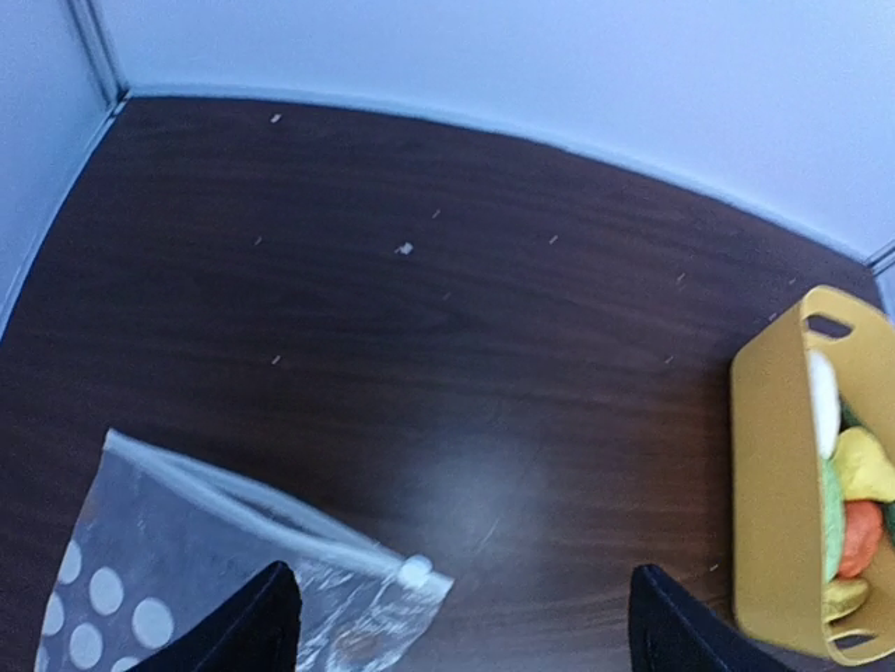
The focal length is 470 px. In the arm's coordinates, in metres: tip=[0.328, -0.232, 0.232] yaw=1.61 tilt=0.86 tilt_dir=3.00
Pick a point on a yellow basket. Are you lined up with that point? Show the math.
Yellow basket: at (778, 493)
Going straight down, the gripper lands at: (400, 564)
Offset right in the picture ≈ 0.278 m
Offset up in the picture ≈ 0.031 m
Picture right, in the arm's axes = (cos(yaw), sin(yaw)) = (cos(1.61), sin(1.61)) = (-0.039, 0.999)
Picture up, in the arm's axes = (-sin(yaw), cos(yaw)) = (-0.999, -0.039)
Move = offset right × picture right + offset up × picture up = 0.278 × (-0.039, 0.999) + 0.031 × (-0.999, -0.039) = (-0.042, 0.277) m
Goal = tip + move = (0.328, -0.232) + (-0.042, 0.277) = (0.286, 0.045) m
Distance to move = √((-0.042)² + 0.277²) = 0.280 m
Lined up (within 0.02 m)? 0.280 ≥ 0.02, so no
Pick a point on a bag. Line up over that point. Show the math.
Bag: at (175, 531)
Going straight down, the gripper lands at: (400, 564)
Offset right in the picture ≈ -0.137 m
Offset up in the picture ≈ 0.004 m
Picture right, in the arm's axes = (cos(yaw), sin(yaw)) = (cos(1.61), sin(1.61)) = (-0.039, 0.999)
Picture up, in the arm's axes = (-sin(yaw), cos(yaw)) = (-0.999, -0.039)
Move = offset right × picture right + offset up × picture up = -0.137 × (-0.039, 0.999) + 0.004 × (-0.999, -0.039) = (0.001, -0.137) m
Goal = tip + move = (0.328, -0.232) + (0.001, -0.137) = (0.329, -0.369) m
Distance to move = √(0.001² + (-0.137)²) = 0.137 m
Lined up before moving (within 0.02 m)? 0.137 ≥ 0.02, so no
